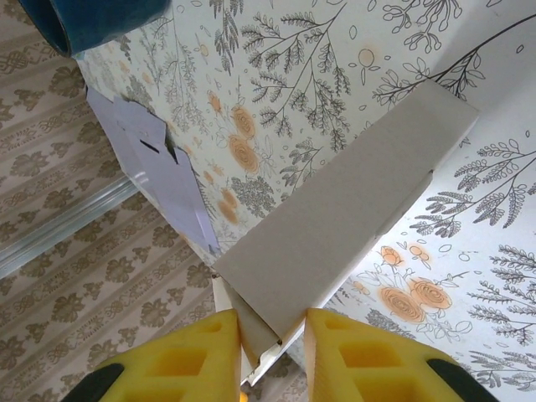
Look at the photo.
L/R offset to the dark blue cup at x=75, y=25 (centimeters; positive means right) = -12.4
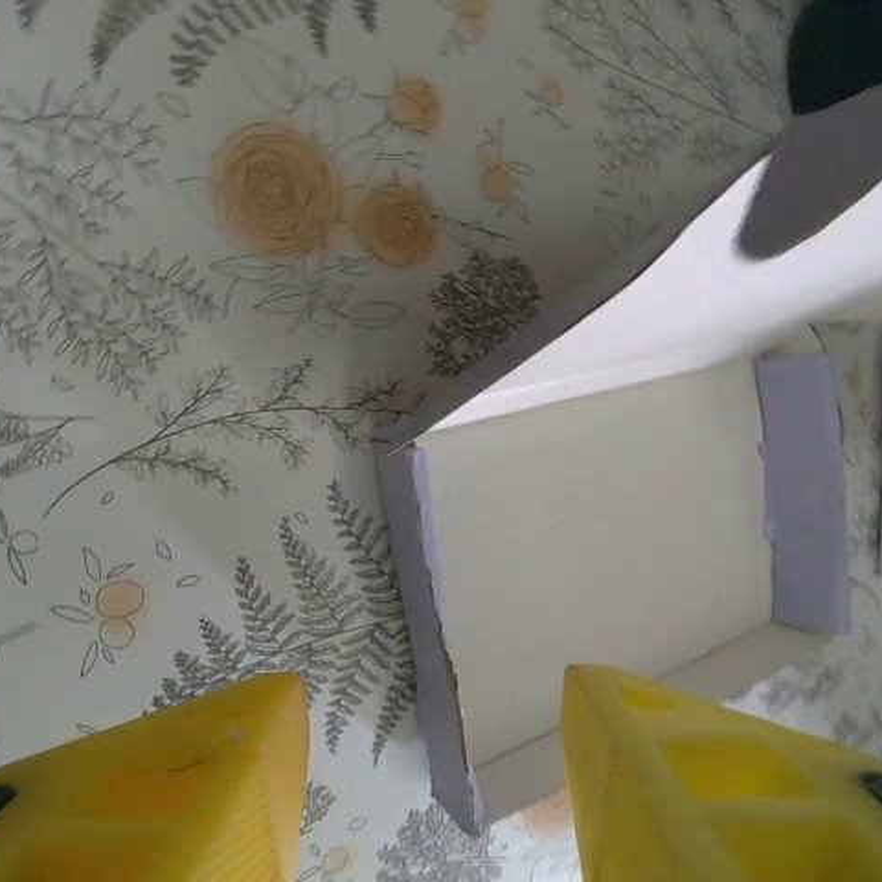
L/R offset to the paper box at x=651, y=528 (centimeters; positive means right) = 9.5
